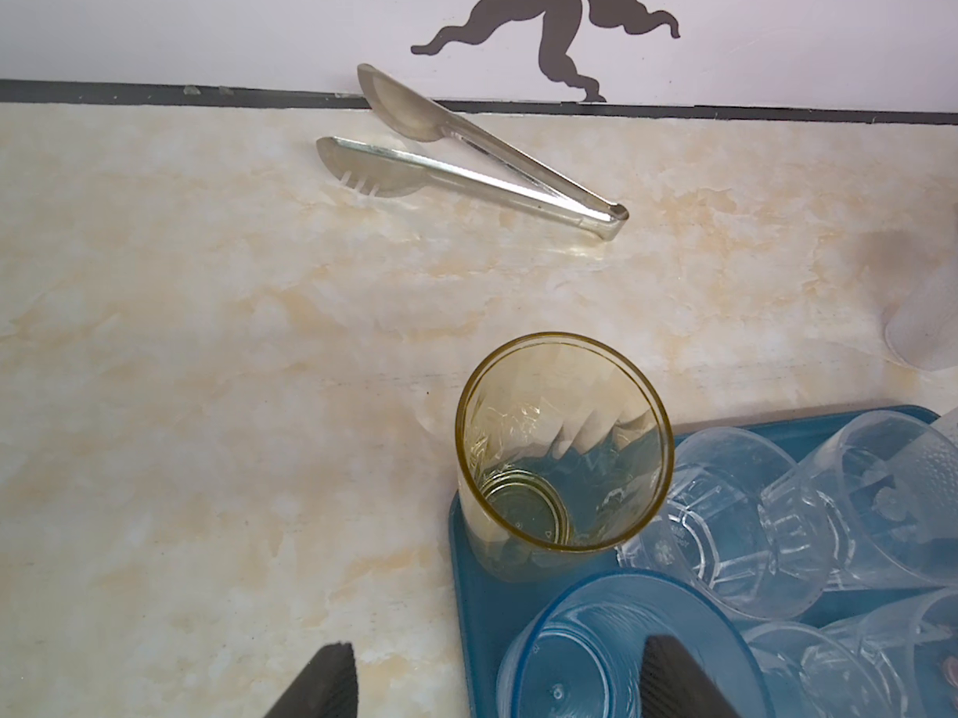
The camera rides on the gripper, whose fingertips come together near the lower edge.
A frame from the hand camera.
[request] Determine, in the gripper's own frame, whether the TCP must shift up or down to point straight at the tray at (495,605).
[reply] Down.
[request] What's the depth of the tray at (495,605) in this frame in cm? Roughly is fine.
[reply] 29 centimeters.
